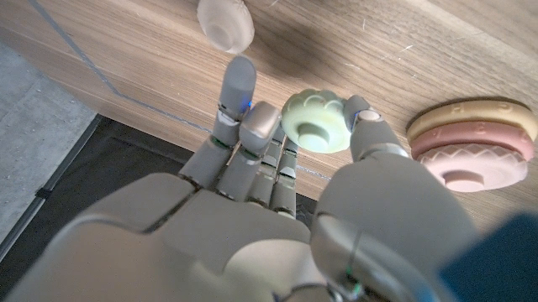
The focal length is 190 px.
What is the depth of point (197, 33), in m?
0.204
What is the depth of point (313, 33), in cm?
16.3
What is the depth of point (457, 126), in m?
0.167
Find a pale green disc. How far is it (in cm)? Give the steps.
Location: (315, 123)
Edges: (316, 91), (316, 152)
Span in the image = 152 - 91 = 61 px
Actual span: about 4.2 cm
Distance from the camera = focal length * actual span / span in the image = 190 * 4.2 / 61 = 13.1 cm
